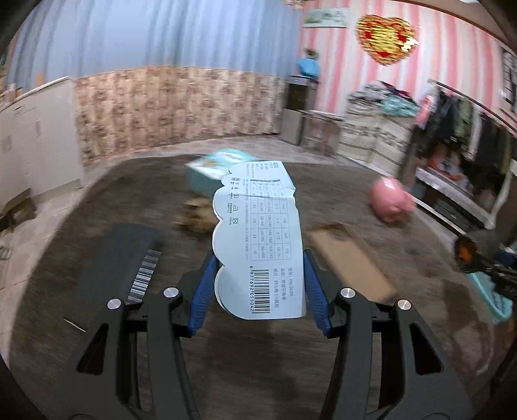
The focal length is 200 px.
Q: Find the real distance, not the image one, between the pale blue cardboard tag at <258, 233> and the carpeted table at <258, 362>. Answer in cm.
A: Approx. 11.2 centimetres.
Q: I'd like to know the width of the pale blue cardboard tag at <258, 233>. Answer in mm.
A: Approx. 52 millimetres.
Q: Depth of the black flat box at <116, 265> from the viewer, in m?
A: Approx. 0.167 metres.
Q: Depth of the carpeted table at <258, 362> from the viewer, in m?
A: Approx. 0.125 metres.
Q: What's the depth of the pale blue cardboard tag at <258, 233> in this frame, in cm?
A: Approx. 11.2 centimetres.
